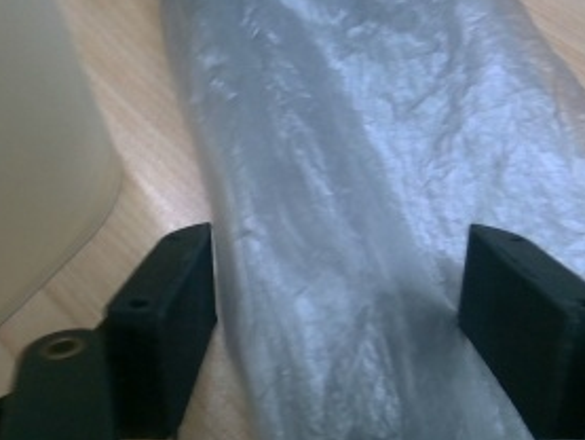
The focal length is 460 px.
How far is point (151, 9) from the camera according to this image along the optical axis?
15.0 centimetres

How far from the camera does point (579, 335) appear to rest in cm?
6.3

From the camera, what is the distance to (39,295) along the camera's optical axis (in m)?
0.11

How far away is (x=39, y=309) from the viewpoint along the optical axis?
0.11m

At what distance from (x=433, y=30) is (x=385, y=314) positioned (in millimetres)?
98

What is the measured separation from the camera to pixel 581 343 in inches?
2.50

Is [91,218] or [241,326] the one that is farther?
[91,218]

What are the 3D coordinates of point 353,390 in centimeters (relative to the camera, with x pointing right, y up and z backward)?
(1.2, -3.3, -8.8)

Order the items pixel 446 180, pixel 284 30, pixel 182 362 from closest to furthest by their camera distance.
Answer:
pixel 182 362
pixel 446 180
pixel 284 30

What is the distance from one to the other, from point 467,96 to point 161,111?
3.55 inches

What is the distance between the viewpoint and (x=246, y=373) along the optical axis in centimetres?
8.9

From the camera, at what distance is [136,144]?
5.01 inches

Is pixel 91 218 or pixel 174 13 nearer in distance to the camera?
pixel 91 218

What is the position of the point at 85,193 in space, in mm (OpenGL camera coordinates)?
(-48, 6, -107)

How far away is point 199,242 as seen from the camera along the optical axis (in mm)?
86

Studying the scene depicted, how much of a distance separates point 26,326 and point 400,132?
101mm

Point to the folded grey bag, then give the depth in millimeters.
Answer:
(383, 187), 105 millimeters

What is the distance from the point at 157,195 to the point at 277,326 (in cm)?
5.3
